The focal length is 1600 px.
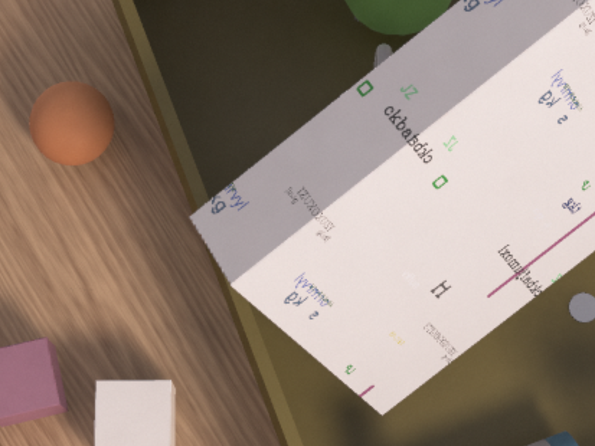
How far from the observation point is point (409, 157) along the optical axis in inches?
33.34

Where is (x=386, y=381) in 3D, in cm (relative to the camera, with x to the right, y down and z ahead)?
(5.5, 9.7, 98.2)

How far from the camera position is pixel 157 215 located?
1089 mm

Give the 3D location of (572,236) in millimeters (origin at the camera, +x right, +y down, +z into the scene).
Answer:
(166, 8, 967)

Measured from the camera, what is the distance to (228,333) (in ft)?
3.517

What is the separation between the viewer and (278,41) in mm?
1114

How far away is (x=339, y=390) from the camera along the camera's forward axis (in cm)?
106.2

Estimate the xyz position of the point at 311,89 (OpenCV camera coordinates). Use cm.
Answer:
(1.0, -9.2, 110.7)

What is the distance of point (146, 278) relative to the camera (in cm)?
107.9

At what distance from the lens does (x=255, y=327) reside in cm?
95.2

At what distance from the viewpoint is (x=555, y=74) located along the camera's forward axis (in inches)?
33.67

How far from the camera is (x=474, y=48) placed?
84.8 cm
